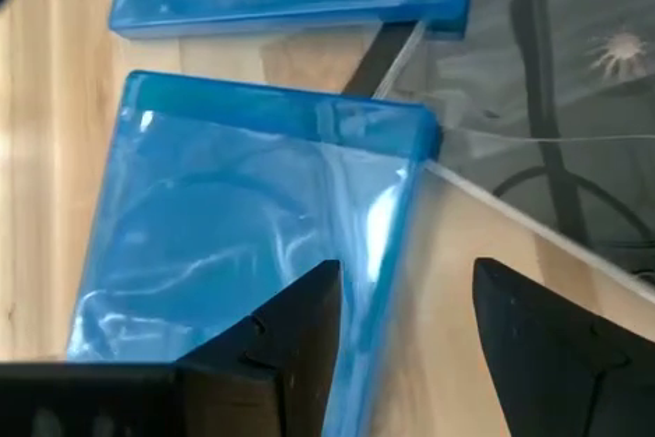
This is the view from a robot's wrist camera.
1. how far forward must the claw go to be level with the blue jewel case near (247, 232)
5.0 centimeters
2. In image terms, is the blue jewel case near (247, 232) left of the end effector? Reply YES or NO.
YES
